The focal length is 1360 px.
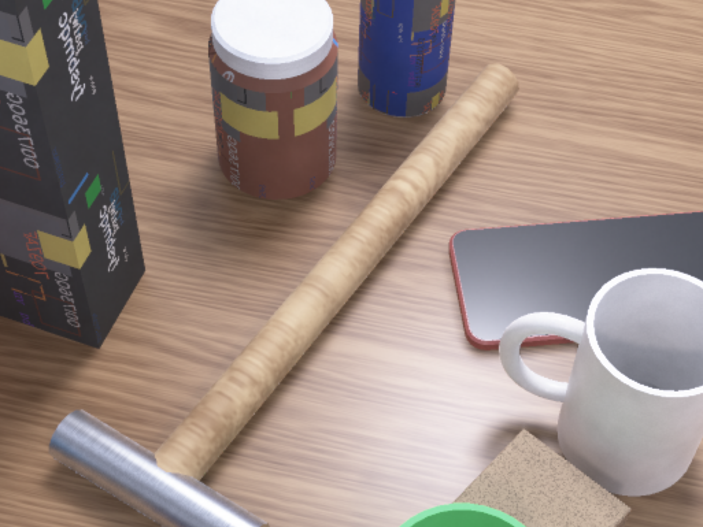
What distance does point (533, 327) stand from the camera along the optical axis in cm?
63.0

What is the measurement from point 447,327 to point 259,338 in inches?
4.06

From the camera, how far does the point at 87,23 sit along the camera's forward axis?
58.3 centimetres

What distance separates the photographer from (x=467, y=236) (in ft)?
2.456

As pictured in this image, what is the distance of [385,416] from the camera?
688mm

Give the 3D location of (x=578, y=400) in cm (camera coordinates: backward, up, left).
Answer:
(-63.6, -6.4, -10.7)

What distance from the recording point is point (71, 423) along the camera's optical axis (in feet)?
2.140

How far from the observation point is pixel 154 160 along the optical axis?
78.7 cm

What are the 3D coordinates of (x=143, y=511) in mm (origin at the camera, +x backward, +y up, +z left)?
(-638, -116, 97)

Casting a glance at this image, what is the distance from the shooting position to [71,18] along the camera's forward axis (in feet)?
1.865

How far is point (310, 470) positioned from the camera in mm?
669

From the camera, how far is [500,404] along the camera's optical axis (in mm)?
694

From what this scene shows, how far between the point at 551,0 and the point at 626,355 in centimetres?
28.8

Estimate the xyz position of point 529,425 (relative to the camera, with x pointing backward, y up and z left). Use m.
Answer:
(-0.686, -0.082, -0.090)
